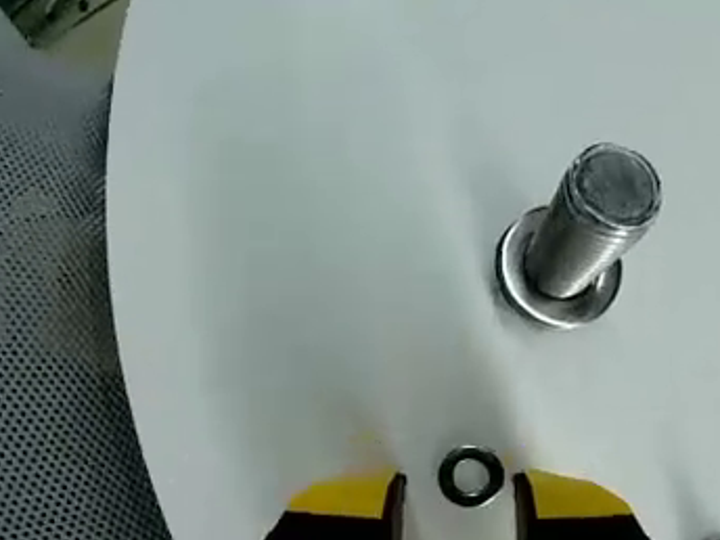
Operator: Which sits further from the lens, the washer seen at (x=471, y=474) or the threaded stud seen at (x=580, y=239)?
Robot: washer
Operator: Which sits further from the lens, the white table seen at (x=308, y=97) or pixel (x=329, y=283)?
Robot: white table seen at (x=308, y=97)
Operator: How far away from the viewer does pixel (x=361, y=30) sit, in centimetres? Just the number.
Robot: 17.5
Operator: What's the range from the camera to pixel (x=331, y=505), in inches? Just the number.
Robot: 3.3
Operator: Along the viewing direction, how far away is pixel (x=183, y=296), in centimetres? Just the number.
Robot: 15.4
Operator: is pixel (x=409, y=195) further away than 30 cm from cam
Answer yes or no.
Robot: No
